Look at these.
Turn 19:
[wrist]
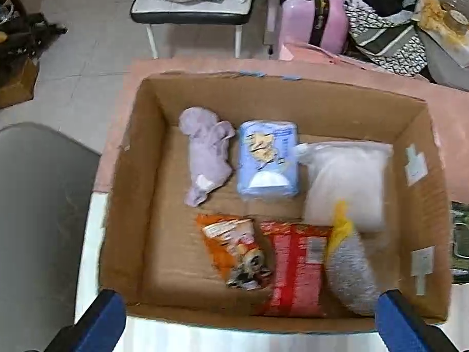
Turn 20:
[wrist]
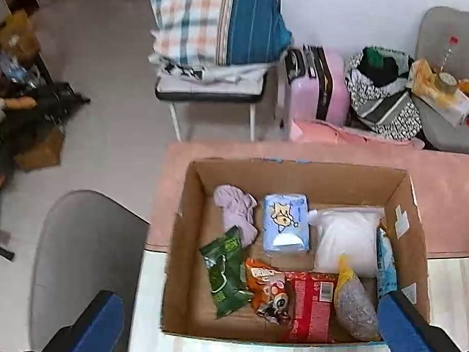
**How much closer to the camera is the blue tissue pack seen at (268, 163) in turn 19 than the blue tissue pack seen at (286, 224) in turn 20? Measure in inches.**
5

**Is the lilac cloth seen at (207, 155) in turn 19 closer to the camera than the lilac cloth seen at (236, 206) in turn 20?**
Yes

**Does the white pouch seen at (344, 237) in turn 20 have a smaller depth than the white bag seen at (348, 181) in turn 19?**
No

